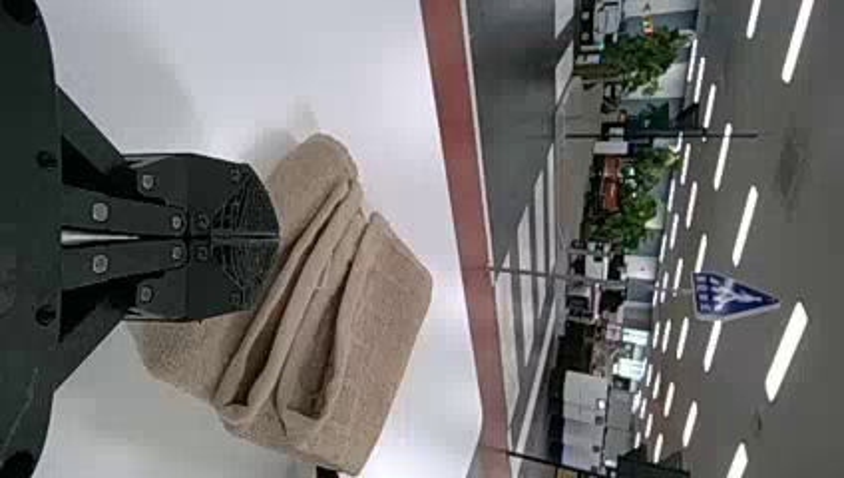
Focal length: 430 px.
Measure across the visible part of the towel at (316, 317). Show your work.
Physical span ≈ 17.9 cm
Endpoints: (223, 422), (395, 231)
Apparent span = √((395 − 223)² + (422 − 231)²) = 257 px
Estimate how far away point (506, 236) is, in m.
4.216
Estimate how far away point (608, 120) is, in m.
8.411
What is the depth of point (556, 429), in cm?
755.1
